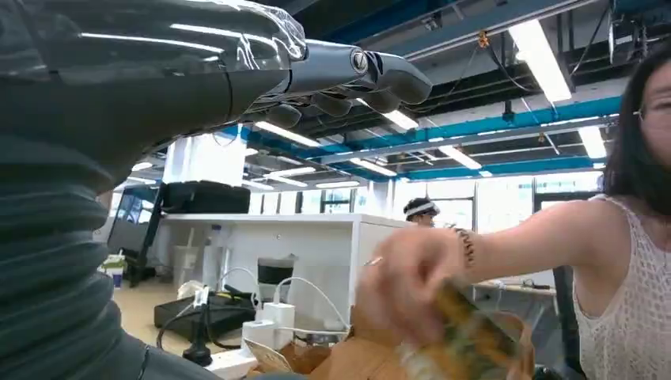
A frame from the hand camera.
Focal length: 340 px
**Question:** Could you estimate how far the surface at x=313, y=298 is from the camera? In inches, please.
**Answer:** 32.6

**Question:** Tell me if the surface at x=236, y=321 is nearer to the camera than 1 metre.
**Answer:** Yes

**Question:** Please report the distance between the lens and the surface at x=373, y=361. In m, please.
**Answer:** 0.378

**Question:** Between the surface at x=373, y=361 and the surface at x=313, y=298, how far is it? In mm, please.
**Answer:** 466

